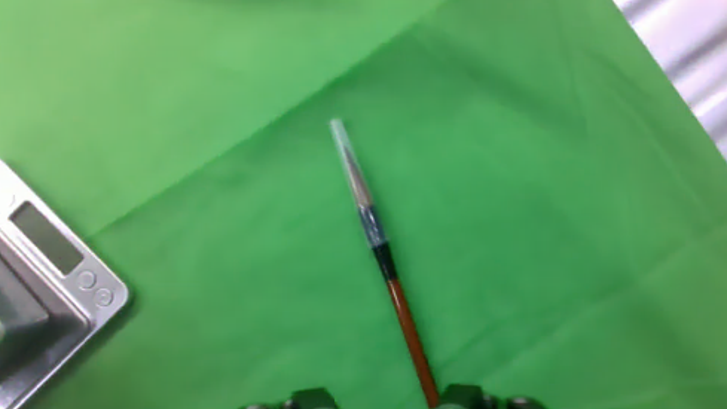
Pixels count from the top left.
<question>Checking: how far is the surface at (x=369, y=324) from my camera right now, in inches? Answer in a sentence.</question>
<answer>From where the picture was taken, the surface at (x=369, y=324) is about 14 inches away.</answer>
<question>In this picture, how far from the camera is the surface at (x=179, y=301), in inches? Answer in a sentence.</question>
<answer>The distance from the camera to the surface at (x=179, y=301) is 14 inches.</answer>
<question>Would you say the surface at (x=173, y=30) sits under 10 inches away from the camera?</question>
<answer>no</answer>
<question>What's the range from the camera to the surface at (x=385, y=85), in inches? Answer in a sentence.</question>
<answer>The camera's distance to the surface at (x=385, y=85) comes out to 14 inches.</answer>
